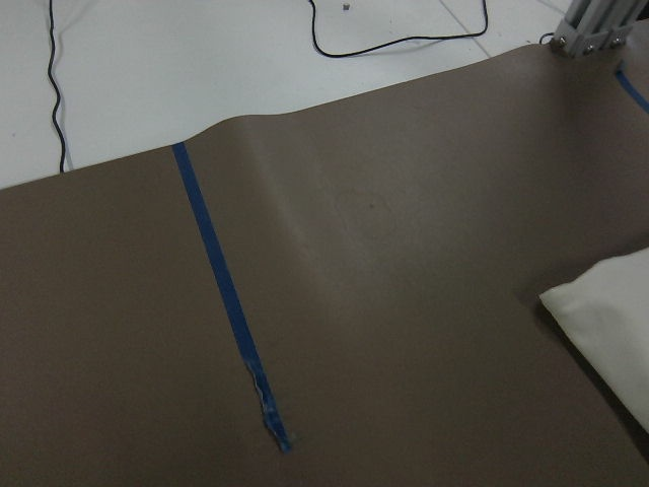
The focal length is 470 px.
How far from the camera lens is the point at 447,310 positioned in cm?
31.3

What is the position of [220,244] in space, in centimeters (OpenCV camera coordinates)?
(-7.4, -0.2, 33.4)

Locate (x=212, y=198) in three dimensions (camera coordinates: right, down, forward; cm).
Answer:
(-8.4, -3.6, 35.4)

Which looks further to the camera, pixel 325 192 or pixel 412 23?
pixel 412 23

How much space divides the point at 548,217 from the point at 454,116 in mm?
118

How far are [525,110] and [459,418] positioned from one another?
0.905ft

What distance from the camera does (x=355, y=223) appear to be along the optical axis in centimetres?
34.7

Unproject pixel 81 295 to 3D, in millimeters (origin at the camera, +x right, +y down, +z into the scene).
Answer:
(-161, 33, 312)

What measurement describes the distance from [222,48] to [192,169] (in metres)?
0.31

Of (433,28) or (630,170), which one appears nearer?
(630,170)

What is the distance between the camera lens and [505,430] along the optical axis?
0.28m

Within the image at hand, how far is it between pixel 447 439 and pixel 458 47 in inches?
20.60

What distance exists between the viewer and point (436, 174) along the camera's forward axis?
37.3 cm

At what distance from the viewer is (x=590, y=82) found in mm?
433

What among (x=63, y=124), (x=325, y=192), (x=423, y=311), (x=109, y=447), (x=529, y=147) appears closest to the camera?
(x=109, y=447)

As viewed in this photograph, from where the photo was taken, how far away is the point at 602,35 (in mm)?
433

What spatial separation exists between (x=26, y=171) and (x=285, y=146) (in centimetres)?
30.1

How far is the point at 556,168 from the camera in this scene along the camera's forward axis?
1.244ft

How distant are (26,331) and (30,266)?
48 mm

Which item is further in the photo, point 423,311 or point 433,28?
point 433,28

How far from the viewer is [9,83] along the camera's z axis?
560mm

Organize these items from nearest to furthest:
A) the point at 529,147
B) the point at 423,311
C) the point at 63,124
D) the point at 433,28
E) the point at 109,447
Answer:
the point at 109,447
the point at 423,311
the point at 529,147
the point at 63,124
the point at 433,28

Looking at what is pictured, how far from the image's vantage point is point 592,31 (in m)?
0.42
